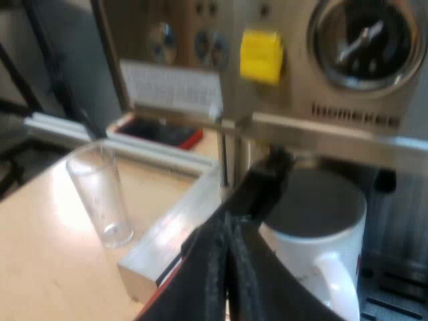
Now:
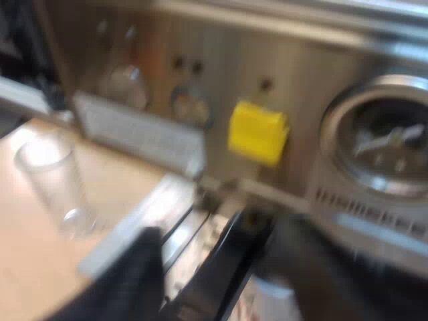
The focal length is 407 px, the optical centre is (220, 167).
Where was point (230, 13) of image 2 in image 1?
out of view
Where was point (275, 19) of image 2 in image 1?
out of view
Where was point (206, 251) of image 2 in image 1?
hidden
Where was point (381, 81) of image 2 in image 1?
out of view
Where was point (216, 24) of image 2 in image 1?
out of view
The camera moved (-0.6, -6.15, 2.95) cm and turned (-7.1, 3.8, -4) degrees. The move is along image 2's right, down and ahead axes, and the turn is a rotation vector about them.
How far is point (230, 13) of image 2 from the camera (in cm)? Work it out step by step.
Same point in image 1: out of view, so can't triangulate
Estimated depth ≈ 13.0 cm
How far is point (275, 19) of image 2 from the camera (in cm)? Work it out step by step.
Same point in image 1: out of view, so can't triangulate
Estimated depth ≈ 12.5 cm
